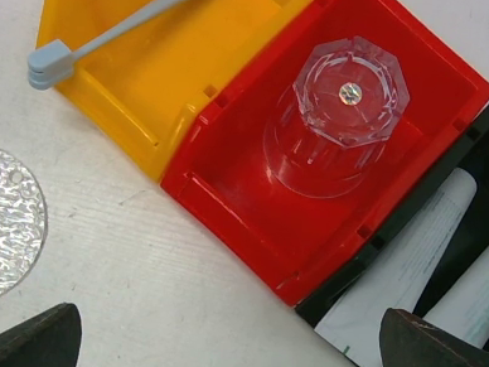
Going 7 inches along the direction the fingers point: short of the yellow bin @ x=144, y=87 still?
Yes
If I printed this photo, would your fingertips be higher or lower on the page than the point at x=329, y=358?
Higher
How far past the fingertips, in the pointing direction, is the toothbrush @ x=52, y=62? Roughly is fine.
20 centimetres
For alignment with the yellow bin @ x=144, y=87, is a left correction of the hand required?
Yes
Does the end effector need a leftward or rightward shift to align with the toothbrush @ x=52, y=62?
Left
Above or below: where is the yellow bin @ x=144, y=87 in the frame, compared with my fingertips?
Above
